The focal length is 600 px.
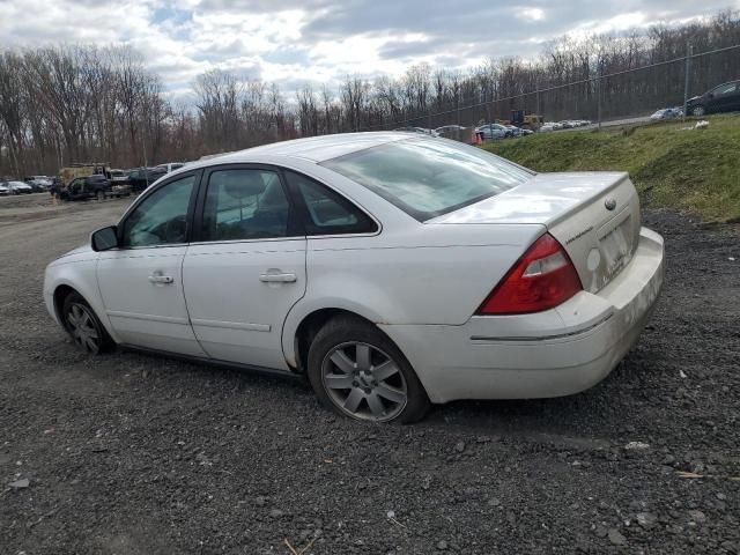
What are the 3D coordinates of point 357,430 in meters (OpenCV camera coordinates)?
(-0.06, 0.82, 3.19)

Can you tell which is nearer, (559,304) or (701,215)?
(559,304)

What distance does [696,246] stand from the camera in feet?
20.0

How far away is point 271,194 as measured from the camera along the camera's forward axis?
354 centimetres

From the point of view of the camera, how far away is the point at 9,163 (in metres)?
79.4

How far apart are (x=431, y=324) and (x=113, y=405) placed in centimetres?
240

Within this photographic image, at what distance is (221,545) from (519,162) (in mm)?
13375

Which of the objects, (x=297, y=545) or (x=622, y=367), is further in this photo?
(x=622, y=367)

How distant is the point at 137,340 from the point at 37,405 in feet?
2.52

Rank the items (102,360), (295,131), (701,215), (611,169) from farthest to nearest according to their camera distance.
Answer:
(295,131) > (611,169) > (701,215) > (102,360)

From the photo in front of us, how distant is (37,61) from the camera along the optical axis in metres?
74.8

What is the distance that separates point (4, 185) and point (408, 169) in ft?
235

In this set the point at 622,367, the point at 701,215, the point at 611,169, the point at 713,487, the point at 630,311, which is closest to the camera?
the point at 713,487

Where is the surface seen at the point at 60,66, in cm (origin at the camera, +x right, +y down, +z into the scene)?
(-3884, -2650, 7519)

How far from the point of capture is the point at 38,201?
43.3m

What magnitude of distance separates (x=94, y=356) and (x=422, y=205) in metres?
3.34

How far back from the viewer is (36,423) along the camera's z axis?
3.82m

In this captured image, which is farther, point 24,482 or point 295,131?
point 295,131

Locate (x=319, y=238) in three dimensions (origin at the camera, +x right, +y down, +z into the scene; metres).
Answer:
(-0.27, -0.21, 3.21)

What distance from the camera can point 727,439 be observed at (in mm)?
2684

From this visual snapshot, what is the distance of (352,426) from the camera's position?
3242mm

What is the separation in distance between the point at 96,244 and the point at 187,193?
979 millimetres

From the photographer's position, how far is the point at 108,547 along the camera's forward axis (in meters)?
2.53
